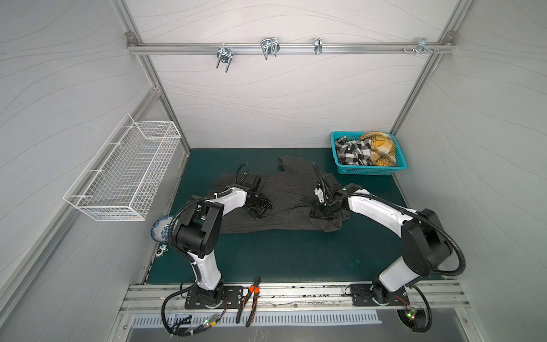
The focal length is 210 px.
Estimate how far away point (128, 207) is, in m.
0.544
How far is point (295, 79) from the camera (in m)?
0.947
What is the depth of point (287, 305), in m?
0.738
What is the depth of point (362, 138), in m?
1.171
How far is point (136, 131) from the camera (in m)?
0.788
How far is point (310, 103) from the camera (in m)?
1.047
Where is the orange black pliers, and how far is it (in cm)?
(254, 287), 76.0 cm
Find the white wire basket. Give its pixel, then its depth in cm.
(128, 171), 72.0 cm
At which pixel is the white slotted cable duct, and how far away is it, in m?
(303, 318), 0.714 m
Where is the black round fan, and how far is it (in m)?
(415, 319), 0.735 m
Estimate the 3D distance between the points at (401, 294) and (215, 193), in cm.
75.1
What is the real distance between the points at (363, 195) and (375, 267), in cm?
40.8
